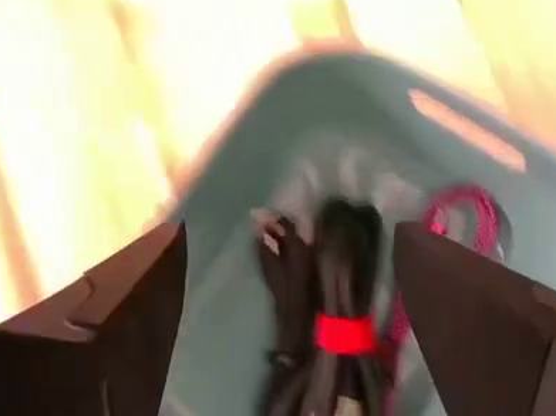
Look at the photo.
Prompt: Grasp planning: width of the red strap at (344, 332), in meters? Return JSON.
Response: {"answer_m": 0.016}

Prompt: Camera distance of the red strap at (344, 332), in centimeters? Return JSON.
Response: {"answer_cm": 20.5}

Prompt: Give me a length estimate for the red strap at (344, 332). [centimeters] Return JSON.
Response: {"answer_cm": 2.5}

